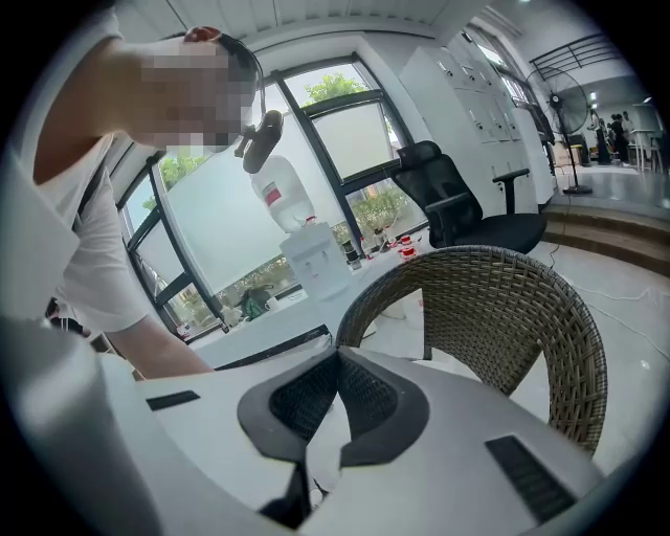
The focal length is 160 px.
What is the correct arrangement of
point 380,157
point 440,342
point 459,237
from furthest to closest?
point 380,157 → point 459,237 → point 440,342

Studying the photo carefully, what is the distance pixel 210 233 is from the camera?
131.6cm

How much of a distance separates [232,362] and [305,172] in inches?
78.53

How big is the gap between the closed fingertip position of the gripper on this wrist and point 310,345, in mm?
1289

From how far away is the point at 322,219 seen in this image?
1.420 meters

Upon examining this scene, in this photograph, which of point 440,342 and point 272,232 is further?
point 272,232

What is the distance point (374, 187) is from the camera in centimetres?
144.1

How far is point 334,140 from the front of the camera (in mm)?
1258

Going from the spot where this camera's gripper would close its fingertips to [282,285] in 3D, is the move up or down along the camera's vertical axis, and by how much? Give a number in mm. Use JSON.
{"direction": "down", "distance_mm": 113}

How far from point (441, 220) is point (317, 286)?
757 mm

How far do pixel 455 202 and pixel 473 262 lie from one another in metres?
0.389

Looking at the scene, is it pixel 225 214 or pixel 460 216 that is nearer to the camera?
pixel 460 216

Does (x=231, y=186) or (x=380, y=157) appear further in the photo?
(x=380, y=157)

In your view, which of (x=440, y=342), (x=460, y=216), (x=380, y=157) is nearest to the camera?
(x=440, y=342)

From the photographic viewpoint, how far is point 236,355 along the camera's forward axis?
127.4 cm

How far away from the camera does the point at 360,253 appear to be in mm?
1433

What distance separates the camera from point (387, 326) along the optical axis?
1.111 m

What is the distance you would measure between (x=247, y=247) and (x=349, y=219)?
101.4 centimetres

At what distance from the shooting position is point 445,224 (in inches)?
25.13

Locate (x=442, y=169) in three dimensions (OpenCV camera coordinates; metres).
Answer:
(0.730, -0.709, 0.888)

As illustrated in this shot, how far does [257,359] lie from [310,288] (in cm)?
102.0

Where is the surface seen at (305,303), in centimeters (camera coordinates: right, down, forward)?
(-26.8, 26.9, 121.7)

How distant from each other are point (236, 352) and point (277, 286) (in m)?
0.785

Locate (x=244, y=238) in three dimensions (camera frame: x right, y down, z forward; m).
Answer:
(-0.917, -0.301, 1.381)

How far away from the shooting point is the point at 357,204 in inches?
57.62

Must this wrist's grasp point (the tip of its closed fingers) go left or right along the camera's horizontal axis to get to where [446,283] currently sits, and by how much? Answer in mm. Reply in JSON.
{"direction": "right", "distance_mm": 232}

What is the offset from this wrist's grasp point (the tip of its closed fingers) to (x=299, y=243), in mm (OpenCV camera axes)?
(-209, -195, 741)
